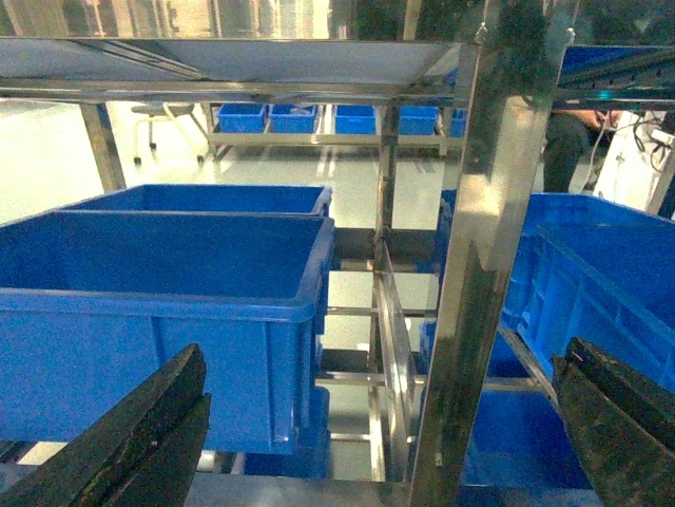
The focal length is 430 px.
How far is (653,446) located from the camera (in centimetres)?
7.5

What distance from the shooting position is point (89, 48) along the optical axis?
0.875 feet

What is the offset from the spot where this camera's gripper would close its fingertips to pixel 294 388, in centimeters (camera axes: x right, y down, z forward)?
(-5.7, 9.5, 30.1)

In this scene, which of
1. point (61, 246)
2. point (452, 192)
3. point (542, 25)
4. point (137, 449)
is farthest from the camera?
point (61, 246)

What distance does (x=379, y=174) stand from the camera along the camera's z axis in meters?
1.004

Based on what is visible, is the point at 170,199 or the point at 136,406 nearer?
the point at 136,406

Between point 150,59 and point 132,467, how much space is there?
0.316 m

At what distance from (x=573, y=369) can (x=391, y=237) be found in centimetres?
99.8

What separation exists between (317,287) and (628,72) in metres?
0.357

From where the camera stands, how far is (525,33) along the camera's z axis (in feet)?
0.562

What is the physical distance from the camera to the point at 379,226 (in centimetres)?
105.2

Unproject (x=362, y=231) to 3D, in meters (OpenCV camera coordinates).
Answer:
(0.040, -0.078, 1.070)

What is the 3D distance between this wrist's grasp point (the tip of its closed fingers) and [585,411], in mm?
45

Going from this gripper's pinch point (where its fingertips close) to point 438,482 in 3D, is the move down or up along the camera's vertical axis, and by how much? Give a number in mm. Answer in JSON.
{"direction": "down", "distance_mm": 152}

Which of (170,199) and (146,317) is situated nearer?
(146,317)

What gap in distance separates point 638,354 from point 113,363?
0.469 m

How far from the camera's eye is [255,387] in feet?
1.284

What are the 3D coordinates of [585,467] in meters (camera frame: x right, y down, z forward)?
(0.051, 0.043, 0.090)

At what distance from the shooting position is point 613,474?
0.275ft

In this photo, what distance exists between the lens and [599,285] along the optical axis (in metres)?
0.425

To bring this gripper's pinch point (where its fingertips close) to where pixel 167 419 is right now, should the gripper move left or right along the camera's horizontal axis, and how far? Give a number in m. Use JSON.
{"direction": "left", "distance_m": 0.042}

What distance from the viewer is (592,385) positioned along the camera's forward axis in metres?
0.089

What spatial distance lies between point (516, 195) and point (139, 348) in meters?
0.337

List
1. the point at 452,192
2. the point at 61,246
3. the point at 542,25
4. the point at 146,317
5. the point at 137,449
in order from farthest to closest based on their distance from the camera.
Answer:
the point at 61,246 > the point at 146,317 > the point at 452,192 > the point at 542,25 > the point at 137,449

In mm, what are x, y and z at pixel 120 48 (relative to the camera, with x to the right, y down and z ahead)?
(-141, -135, 266)

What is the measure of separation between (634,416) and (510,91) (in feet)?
0.488
